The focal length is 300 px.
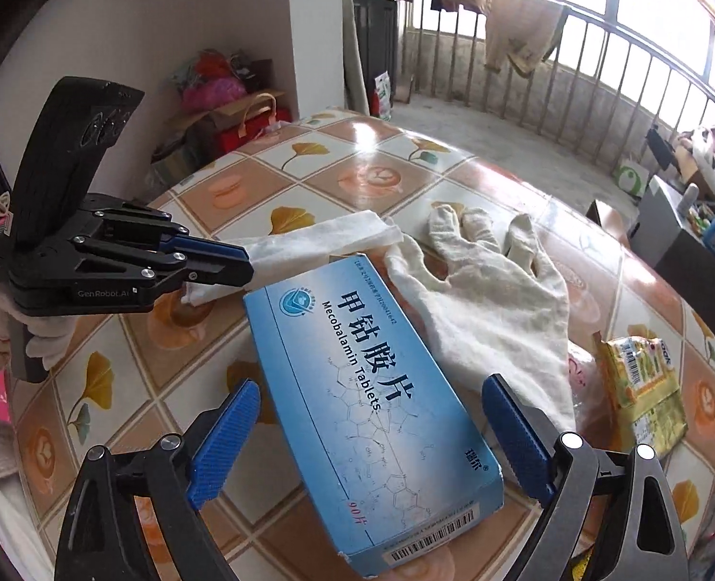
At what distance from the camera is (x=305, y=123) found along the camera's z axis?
394 millimetres

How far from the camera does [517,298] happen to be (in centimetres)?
16.9

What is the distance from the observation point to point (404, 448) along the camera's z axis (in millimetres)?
91

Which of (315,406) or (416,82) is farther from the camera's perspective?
(416,82)

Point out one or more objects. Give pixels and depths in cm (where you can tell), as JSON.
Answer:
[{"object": "white cloth glove", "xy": [499, 297], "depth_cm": 16.9}, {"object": "yellow snack wrapper", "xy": [647, 385]}, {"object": "blue Mecobalamin tablet box", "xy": [379, 409], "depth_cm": 10.1}]

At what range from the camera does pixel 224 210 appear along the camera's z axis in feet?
0.861

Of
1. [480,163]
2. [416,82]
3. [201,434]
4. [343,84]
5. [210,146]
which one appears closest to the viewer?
[201,434]

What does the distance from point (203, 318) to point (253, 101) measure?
1.108 m

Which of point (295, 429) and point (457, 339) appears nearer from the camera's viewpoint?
point (295, 429)

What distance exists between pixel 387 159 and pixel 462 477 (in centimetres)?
31.2

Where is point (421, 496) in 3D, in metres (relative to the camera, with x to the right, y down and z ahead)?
(0.021, 0.069, 0.079)

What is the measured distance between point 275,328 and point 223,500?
0.334 ft

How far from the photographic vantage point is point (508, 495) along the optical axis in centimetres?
11.1

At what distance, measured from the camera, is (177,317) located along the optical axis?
18.6 cm

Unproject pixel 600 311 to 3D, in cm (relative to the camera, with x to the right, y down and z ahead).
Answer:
(19.1, 1.4, 17.5)

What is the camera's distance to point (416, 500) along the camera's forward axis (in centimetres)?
7.8

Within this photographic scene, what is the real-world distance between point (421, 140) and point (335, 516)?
0.391 meters

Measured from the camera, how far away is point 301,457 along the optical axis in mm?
91
